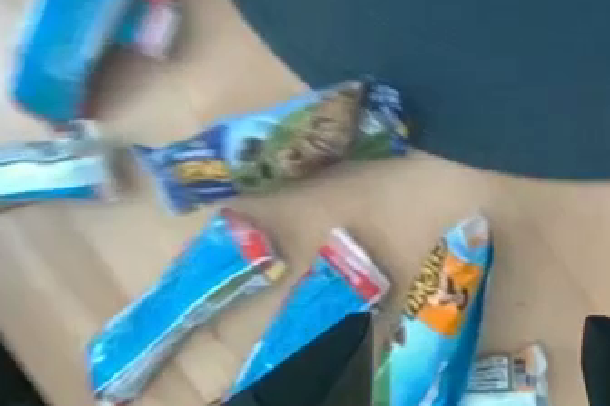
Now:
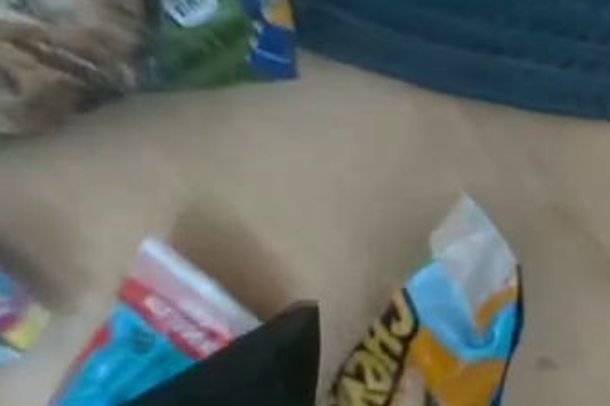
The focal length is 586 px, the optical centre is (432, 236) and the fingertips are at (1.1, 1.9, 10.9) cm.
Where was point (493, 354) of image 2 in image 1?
[476, 262]
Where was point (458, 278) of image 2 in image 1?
[464, 232]
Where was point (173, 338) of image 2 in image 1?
[341, 273]
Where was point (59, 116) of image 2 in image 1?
[314, 169]
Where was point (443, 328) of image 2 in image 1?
[456, 251]
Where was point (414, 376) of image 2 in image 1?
[444, 274]
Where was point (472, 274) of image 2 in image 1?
[467, 228]
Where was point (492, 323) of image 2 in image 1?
[476, 249]
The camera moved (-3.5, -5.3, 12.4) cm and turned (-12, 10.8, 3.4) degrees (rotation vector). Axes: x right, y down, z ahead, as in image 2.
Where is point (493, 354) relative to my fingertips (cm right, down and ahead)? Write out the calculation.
In image 1: (476, 262)
Lens distortion: small
Without the rotation = (476, 262) rotated by (12, -10.8, -3.4) degrees = (362, 139)
Parallax in y = 139 - 354 = -215 px
Pixels from centre = 139 - 236 = -97 px
Depth = (focal length × move down - pixels from centre × move ahead) / parallax = (586 × (-5.3) - (-97) × 12.4) / (-215) = (-3105.8 - (-1202.8)) / (-215) = -1903 / (-215) = 8.9 cm
Right of the camera = (x - centre x) × depth / focal length = (493 - 432) × 8.9 / 586 = 0.9 cm
Down from the camera = (y - centre y) × depth / focal length = (354 - 236) × 8.9 / 586 = 1.8 cm
Offset = (right, down, depth) - fingertips = (0.9, 1.8, 8.9) - (1.1, 1.9, 10.9) = (-0.2, -0.1, -2.0) cm
Between the fingers? yes
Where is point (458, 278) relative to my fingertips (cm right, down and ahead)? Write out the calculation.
In image 1: (464, 232)
Lens distortion: small
Without the rotation = (464, 232) rotated by (12, -10.8, -3.4) degrees = (348, 108)
Parallax in y = 108 - 278 = -170 px
Pixels from centre = 108 - 236 = -128 px
Depth = (focal length × move down - pixels from centre × move ahead) / parallax = (586 × (-5.3) - (-128) × 12.4) / (-170) = (-3105.8 - (-1587.2)) / (-170) = -1518.6 / (-170) = 8.9 cm
Right of the camera = (x - centre x) × depth / focal length = (458 - 432) × 8.9 / 586 = 0.4 cm
Down from the camera = (y - centre y) × depth / focal length = (278 - 236) × 8.9 / 586 = 0.6 cm
Offset = (right, down, depth) - fingertips = (0.4, 0.6, 8.9) - (1.1, 1.9, 10.9) = (-0.7, -1.3, -2.0) cm
Between the fingers? no
